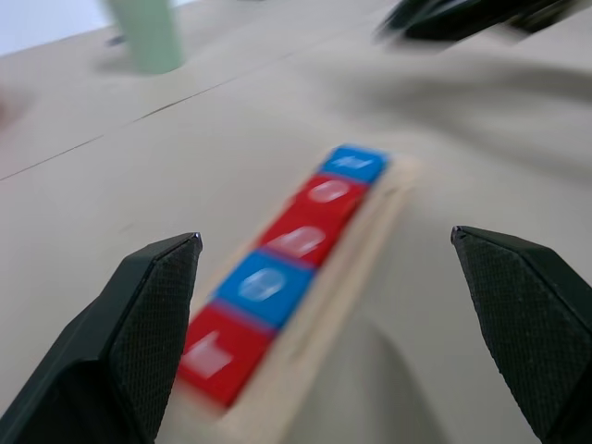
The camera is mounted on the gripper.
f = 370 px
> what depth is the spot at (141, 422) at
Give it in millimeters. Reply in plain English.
The depth of the spot at (141, 422) is 64 millimeters.
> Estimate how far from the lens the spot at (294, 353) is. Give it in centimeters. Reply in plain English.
From the lens, the spot at (294, 353) is about 13.4 centimeters away.
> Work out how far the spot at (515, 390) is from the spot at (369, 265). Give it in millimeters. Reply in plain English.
The Euclidean distance from the spot at (515, 390) to the spot at (369, 265) measures 93 millimeters.
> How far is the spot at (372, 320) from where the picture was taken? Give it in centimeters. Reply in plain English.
Measured from the camera, the spot at (372, 320) is 14.3 centimeters away.
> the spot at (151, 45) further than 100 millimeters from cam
Yes
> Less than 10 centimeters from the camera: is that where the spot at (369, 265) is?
No
